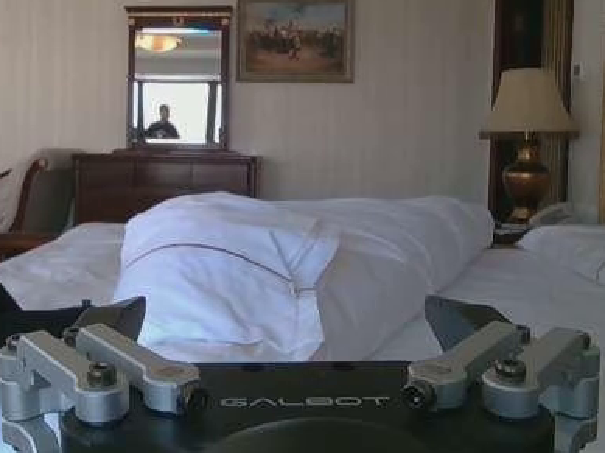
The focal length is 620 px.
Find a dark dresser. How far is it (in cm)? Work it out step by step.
Position in the image: (117, 184)
Edges: (75, 187), (257, 181)
Size in the image = √((257 − 75)² + (187 − 181)²) = 182 px
Real size ≈ 115.2 cm
Depth = focal length × real size / size in the image = 620 × 115.2 / 182 = 392.4 cm
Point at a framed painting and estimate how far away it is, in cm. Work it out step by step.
Position in the image: (293, 36)
Edges: (238, 38), (352, 38)
Size in the image = 352 − 238 = 114 px
Real size ≈ 77.9 cm
Depth = focal length × real size / size in the image = 620 × 77.9 / 114 = 423.7 cm
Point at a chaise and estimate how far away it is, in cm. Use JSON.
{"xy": [27, 198], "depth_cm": 365.9}
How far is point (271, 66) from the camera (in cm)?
423.9
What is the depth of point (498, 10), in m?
4.039
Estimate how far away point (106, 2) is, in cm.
431.2
